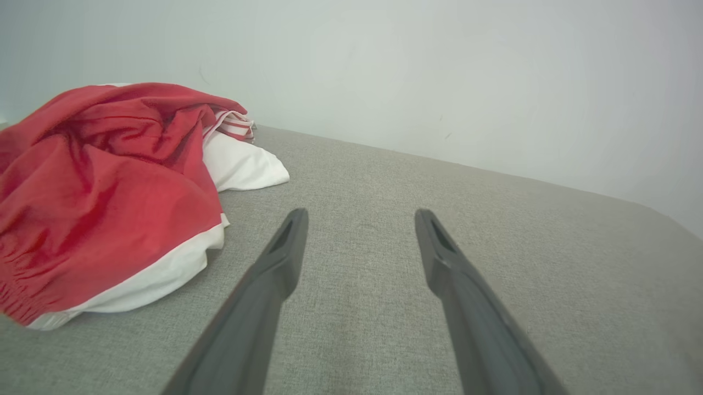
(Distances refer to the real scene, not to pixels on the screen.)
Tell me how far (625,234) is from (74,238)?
621mm

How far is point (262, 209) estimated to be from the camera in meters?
0.27

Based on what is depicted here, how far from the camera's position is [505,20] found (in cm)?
53.0

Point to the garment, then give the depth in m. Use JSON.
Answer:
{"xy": [104, 187], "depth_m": 0.174}

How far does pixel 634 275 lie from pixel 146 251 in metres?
0.49

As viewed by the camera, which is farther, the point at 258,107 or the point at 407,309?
the point at 258,107

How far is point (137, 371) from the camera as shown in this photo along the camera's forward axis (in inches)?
6.10

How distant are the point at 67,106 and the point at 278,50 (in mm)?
471

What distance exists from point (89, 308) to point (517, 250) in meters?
0.37

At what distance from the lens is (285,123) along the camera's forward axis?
653 mm

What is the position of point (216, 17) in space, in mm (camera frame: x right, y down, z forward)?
(-282, -401, 539)

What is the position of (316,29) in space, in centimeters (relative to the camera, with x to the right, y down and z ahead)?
(-7.3, -37.7, 54.8)

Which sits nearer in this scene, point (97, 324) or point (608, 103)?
point (97, 324)

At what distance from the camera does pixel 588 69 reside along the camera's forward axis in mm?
573

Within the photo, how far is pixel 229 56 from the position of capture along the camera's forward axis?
22.76 inches

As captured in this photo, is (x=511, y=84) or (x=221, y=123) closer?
(x=221, y=123)

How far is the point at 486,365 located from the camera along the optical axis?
0.06 meters

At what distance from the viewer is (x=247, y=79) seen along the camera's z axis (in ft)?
1.98
